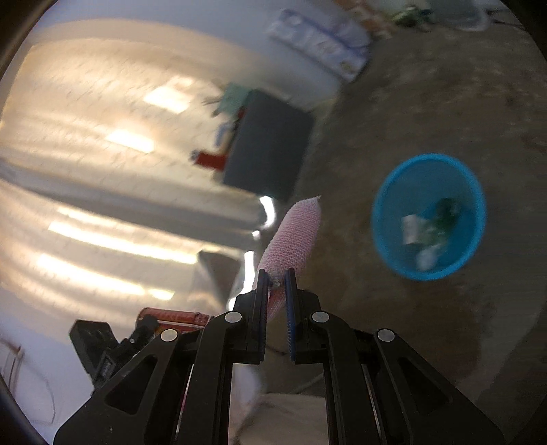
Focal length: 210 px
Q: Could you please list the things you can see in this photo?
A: I can see a round blue container with a few items in it, a dark floor, a pinkish object at the gripper's tips, and some blurry objects in the background.
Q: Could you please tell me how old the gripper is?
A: I'm sorry, but I can't tell the gripper's age from this photo.
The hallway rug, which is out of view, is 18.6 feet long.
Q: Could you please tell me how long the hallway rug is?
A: 18.6 feet
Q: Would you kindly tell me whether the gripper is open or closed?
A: It looks nearly closed.
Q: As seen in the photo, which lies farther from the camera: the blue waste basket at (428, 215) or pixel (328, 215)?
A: My answer is pixel (328, 215).
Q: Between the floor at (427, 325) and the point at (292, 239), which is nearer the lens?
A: The point at (292, 239) is nearer the lens.
